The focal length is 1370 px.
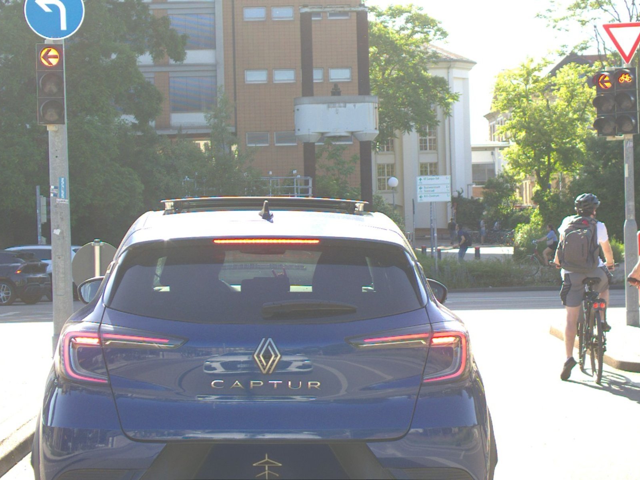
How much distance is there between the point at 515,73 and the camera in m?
78.6

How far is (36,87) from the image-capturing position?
53.1 meters

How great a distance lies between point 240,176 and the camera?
41.1m

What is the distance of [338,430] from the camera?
4.90 metres

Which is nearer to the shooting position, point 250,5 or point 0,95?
point 0,95

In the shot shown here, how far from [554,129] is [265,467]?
72556 mm

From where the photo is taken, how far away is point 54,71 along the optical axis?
53.8 metres

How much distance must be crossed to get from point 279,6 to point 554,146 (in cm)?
1776

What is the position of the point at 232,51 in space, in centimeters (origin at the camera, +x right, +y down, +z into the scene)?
(-507, -1084, 7928)

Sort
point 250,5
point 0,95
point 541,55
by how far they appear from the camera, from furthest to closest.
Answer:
point 250,5
point 541,55
point 0,95

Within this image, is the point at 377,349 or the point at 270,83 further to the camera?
the point at 270,83

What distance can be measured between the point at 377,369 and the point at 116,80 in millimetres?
50513

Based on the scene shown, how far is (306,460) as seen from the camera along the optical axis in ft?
15.7

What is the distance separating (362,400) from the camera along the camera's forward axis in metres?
4.94

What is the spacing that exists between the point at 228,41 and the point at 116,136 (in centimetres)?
2792

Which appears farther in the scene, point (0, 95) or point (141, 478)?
point (0, 95)

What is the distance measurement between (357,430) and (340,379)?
192 mm

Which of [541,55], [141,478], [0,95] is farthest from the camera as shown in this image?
[541,55]

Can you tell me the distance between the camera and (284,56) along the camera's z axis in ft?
261

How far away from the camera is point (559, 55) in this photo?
69.9m

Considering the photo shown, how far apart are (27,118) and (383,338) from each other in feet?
161

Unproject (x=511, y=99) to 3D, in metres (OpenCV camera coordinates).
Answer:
(11.08, -8.10, 79.56)

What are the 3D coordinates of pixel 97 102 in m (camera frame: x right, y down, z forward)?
(-8.63, -5.31, 53.19)
